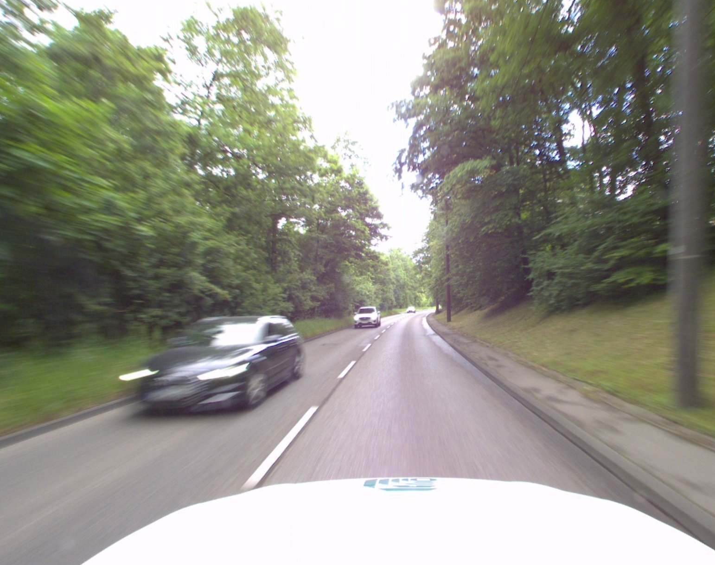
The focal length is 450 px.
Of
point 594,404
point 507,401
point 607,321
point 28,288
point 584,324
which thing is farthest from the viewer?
point 584,324

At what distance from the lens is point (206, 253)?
15.7 metres

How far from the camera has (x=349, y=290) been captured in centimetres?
4642

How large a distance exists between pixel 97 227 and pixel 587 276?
45.2 ft

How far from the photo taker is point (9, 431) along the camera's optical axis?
229 inches

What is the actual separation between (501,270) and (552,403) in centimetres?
2560

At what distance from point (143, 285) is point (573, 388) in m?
10.0

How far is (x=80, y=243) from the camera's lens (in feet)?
28.9

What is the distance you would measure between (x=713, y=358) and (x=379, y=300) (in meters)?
69.0

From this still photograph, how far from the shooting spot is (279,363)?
28.0 feet

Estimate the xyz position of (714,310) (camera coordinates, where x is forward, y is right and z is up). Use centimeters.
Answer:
(788, 672, -52)

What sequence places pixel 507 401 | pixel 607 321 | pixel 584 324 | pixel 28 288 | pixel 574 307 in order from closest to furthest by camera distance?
pixel 507 401, pixel 28 288, pixel 607 321, pixel 584 324, pixel 574 307

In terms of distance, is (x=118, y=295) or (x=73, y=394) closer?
(x=73, y=394)

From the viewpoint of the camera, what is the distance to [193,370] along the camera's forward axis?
7472 millimetres

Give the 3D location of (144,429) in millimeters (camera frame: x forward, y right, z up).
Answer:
(6103, -2783, -1935)

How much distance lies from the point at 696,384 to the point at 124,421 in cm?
752

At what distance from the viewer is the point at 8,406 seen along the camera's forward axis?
6.02 metres

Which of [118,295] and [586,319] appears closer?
[118,295]

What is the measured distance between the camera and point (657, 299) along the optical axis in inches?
425

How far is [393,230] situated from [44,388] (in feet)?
114

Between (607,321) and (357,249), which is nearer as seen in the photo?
(607,321)

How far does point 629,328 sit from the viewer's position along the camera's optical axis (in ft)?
31.5

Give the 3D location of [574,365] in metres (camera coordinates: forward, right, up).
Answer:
(8.52, 4.33, -1.63)
